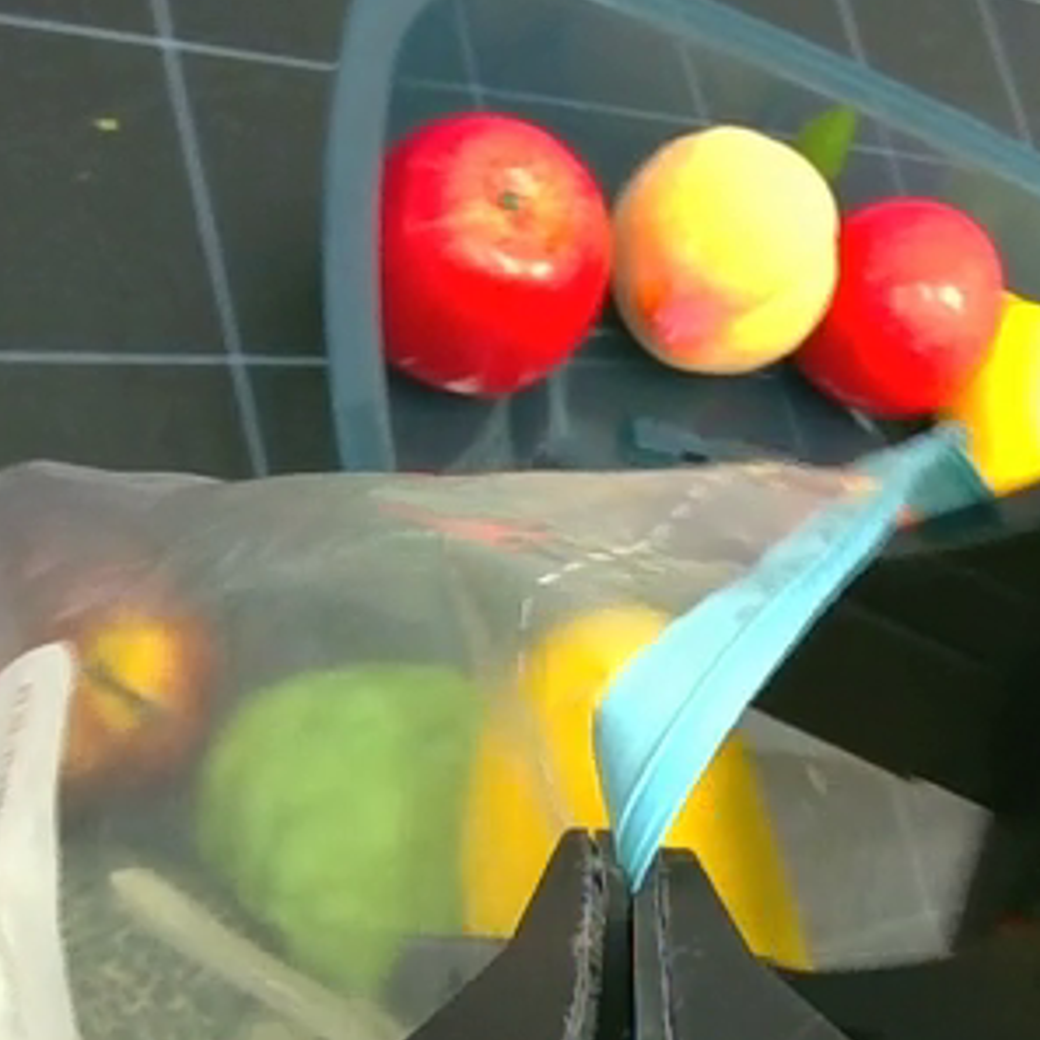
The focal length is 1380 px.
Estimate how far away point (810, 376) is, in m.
0.516
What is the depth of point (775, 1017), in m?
0.095
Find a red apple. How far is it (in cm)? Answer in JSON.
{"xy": [491, 211], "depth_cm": 38.2}
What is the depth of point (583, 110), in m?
0.471
